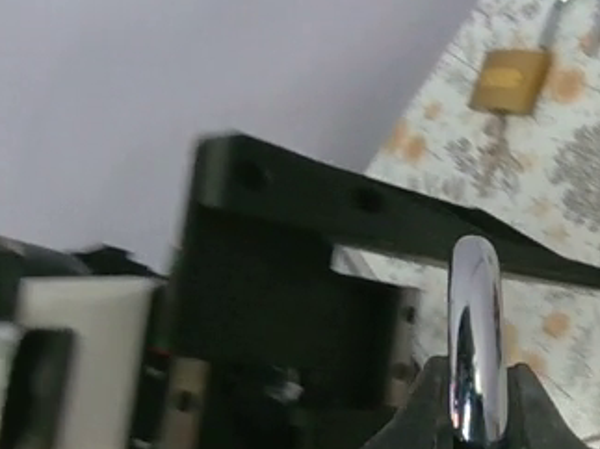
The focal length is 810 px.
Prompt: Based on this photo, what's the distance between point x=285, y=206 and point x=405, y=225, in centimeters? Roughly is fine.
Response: 3 cm

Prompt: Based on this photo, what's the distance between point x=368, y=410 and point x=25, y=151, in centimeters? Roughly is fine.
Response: 55 cm

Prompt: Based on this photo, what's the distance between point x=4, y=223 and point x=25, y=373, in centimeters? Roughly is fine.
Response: 60 cm

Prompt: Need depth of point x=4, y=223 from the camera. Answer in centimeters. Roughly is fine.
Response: 77 cm

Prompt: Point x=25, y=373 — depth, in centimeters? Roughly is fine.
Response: 20 cm

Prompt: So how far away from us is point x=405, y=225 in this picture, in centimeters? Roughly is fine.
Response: 23 cm

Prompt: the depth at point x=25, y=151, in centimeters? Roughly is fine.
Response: 74 cm

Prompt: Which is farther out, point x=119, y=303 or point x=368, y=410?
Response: point x=368, y=410

